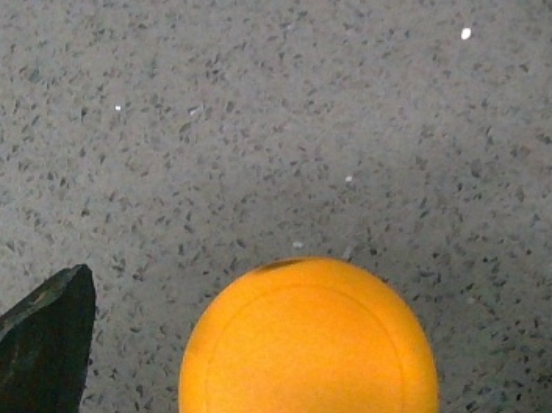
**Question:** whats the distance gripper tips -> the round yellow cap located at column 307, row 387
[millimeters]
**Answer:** 19 mm

